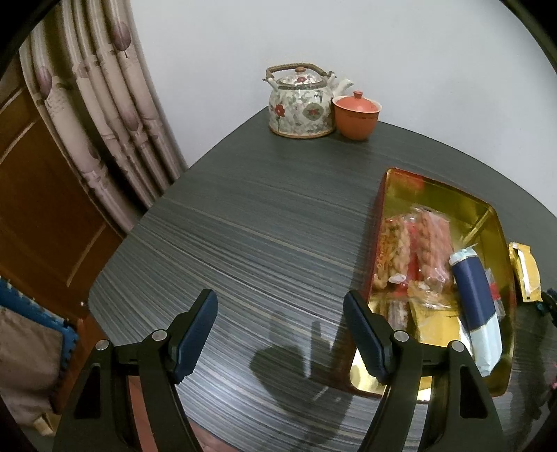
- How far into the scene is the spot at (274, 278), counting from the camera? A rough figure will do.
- 21 cm.
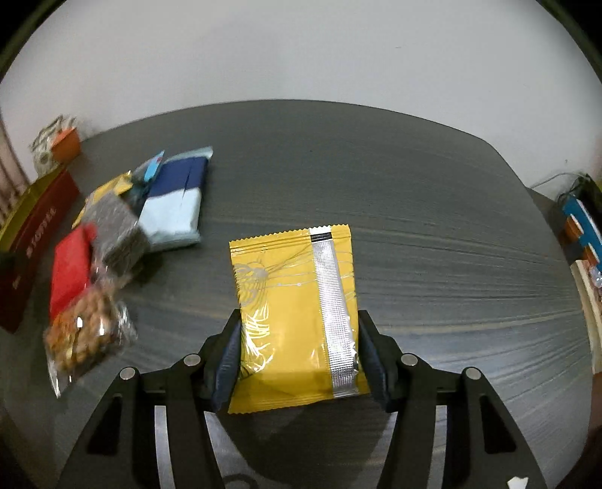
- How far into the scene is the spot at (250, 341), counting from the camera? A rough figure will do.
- 10 cm.
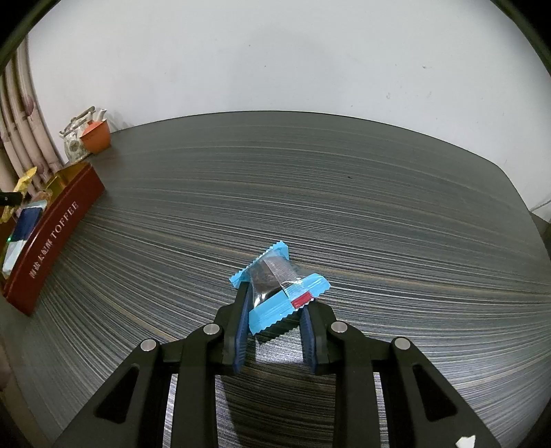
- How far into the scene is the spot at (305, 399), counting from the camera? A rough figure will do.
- 9 cm.
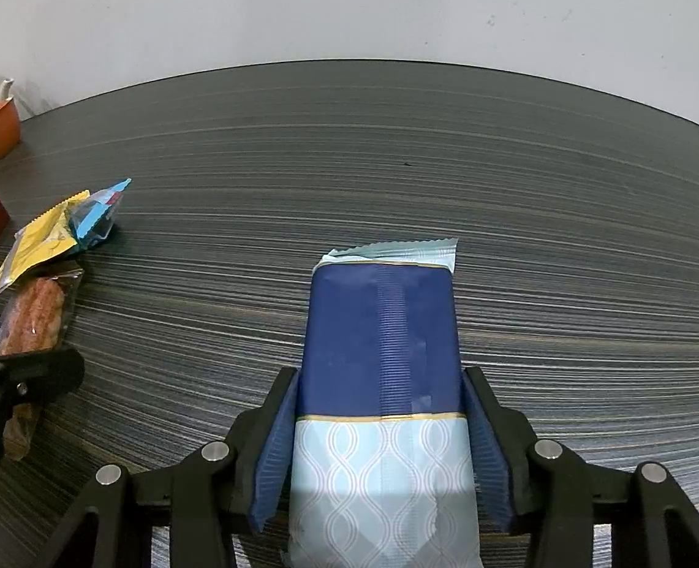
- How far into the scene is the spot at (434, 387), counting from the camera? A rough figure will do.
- 10 cm.
